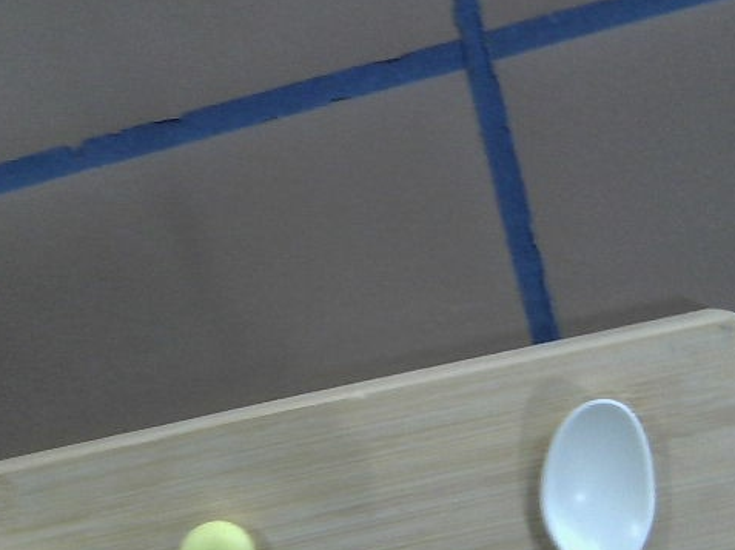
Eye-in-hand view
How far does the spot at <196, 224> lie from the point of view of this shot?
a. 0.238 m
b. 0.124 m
a
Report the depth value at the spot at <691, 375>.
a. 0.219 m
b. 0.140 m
a
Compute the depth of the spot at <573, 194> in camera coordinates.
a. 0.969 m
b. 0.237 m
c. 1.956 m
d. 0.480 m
b
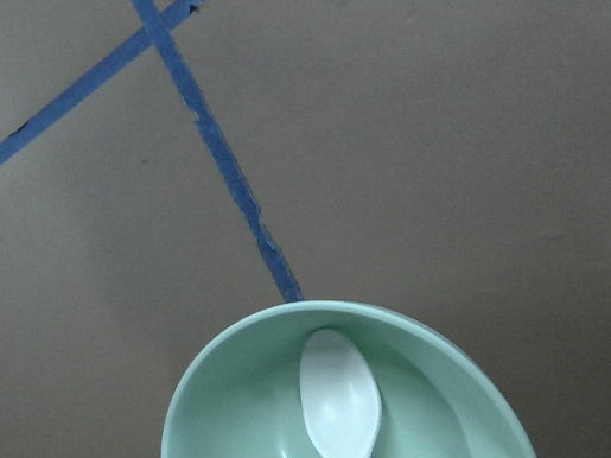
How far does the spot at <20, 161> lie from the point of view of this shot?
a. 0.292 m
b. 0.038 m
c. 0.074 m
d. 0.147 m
a
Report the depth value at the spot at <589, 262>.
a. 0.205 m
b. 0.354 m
a
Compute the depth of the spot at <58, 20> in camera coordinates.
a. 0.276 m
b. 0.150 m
a
